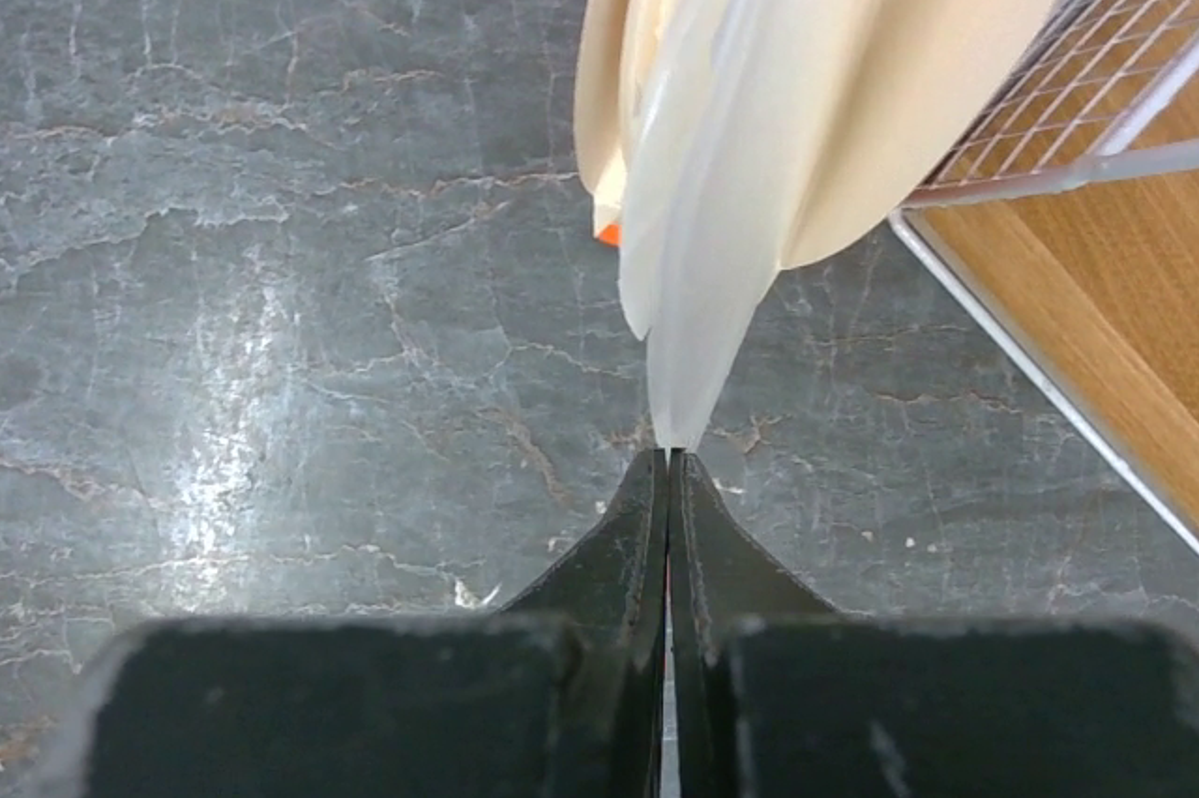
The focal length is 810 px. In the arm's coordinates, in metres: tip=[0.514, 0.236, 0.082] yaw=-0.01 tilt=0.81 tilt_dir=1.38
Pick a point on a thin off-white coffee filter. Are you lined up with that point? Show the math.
Thin off-white coffee filter: pixel (697, 310)
Where the gripper would land if it went straight down: (625, 421)
Gap right in the picture: about 0.003 m
Gap up in the picture: about 0.030 m
Picture right, in the arm's axes = (cos(yaw), sin(yaw)) = (cos(-0.01), sin(-0.01)) = (1.000, -0.010)
Picture up, in the arm's axes = (-sin(yaw), cos(yaw)) = (0.010, 1.000)
Move = gap right * picture right + gap up * picture up = 0.003 * (1.000, -0.010) + 0.030 * (0.010, 1.000) = (0.003, 0.030) m
Goal = tip + move = (0.514, 0.236) + (0.003, 0.030) = (0.517, 0.266) m
Length of the move = sqrt(0.003^2 + 0.030^2) = 0.030 m
Lined up (within 0.02 m)? 0.030 >= 0.02, so no
